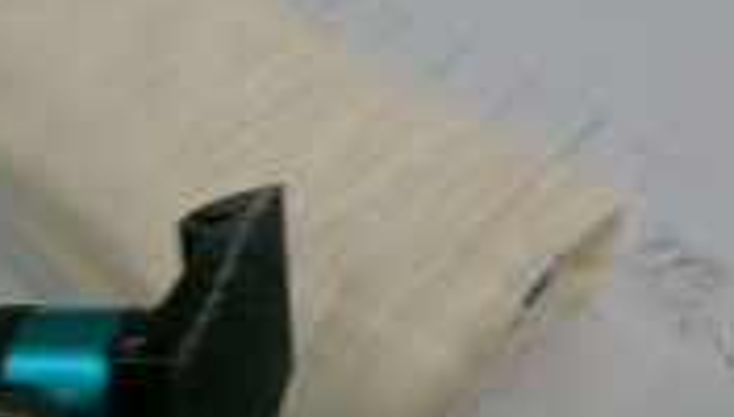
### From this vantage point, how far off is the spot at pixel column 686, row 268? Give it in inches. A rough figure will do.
~7in

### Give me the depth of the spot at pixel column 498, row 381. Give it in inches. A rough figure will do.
~6in

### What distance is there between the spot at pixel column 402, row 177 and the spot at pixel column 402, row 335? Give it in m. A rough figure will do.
~0.03m

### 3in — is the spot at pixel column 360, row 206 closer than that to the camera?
Nope

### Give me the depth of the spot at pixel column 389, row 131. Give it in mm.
~169mm

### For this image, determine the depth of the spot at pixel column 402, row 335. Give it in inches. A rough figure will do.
~5in

